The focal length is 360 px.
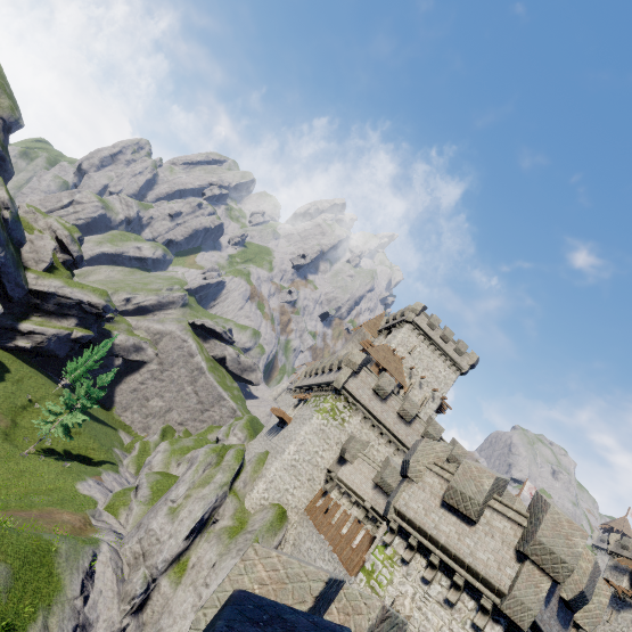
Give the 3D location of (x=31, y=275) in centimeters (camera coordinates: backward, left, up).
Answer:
(-4911, 3821, 555)

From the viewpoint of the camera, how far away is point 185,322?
73545 millimetres

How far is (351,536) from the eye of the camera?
2140 cm

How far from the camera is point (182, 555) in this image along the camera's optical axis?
79.3 feet

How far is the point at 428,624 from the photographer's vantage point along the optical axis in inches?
501

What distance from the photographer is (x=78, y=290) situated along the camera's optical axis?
170 ft

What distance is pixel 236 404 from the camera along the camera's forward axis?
64.3m

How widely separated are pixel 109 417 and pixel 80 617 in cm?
4754

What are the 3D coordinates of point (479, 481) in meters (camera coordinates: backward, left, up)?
(-14.05, -6.23, -6.25)

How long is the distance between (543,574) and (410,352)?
36723mm

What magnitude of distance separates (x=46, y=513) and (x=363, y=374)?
26.4 meters

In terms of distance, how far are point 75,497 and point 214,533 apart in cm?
1426

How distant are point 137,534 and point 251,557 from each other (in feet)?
78.1

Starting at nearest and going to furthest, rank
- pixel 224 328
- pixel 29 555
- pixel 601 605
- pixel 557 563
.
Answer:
pixel 557 563, pixel 601 605, pixel 29 555, pixel 224 328

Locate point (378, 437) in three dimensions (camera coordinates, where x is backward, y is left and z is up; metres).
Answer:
(-32.17, -5.49, -10.58)

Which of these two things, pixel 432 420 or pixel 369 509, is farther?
pixel 432 420

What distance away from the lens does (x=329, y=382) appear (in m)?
34.4

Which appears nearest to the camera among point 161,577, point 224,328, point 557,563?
point 557,563

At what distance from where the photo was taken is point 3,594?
16.2m

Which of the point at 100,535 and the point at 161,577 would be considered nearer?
the point at 161,577

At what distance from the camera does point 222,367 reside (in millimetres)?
73230

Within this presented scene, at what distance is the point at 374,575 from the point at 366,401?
18.0m

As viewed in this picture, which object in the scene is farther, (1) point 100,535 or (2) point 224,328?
(2) point 224,328
